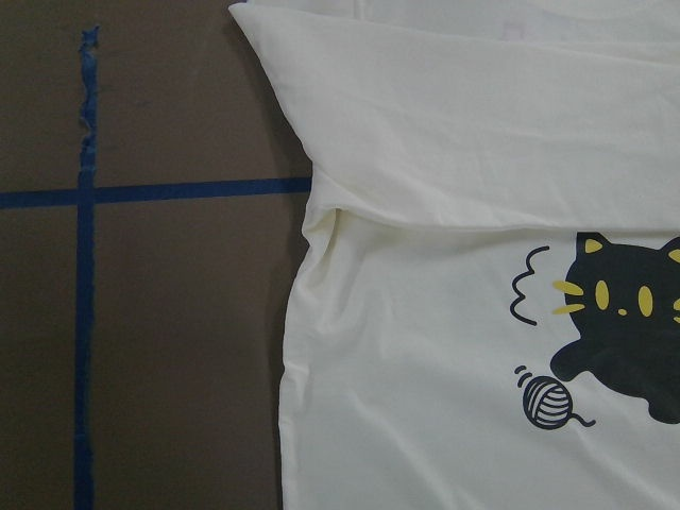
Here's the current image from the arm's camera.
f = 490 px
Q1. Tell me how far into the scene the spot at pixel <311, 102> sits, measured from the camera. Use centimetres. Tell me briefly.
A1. Relative to the camera, the spot at pixel <311, 102> sits at a depth of 32.4 centimetres.

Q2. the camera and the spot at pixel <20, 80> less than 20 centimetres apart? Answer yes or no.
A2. No.

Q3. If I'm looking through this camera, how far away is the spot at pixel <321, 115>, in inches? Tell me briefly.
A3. In this image, the depth of the spot at pixel <321, 115> is roughly 12.7 inches.

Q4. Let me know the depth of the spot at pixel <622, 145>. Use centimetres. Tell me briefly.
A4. In camera coordinates, the spot at pixel <622, 145> has a depth of 34.1 centimetres.

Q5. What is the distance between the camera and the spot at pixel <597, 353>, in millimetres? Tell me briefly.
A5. In this image, the depth of the spot at pixel <597, 353> is roughly 307 millimetres.

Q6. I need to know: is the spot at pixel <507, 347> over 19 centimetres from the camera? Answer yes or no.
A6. Yes.

